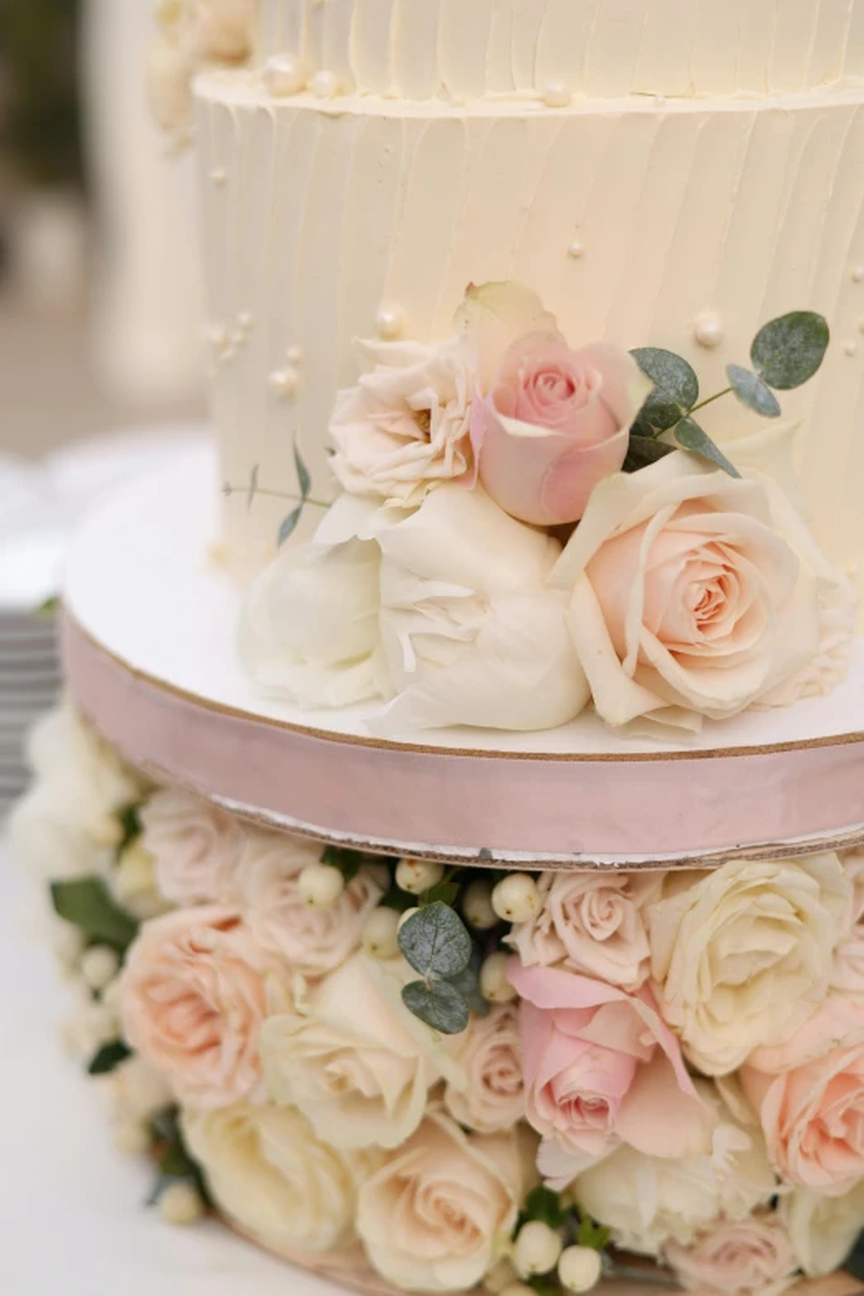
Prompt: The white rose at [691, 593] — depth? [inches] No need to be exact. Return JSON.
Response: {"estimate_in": 19}

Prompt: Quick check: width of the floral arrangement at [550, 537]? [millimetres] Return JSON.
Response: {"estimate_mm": 130}

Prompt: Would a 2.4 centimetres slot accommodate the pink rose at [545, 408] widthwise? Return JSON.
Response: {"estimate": false}

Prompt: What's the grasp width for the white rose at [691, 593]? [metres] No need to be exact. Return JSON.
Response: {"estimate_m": 0.07}

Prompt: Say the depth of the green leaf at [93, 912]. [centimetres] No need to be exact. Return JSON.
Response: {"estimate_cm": 63}

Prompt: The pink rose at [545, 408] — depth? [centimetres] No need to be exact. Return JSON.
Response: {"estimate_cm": 49}

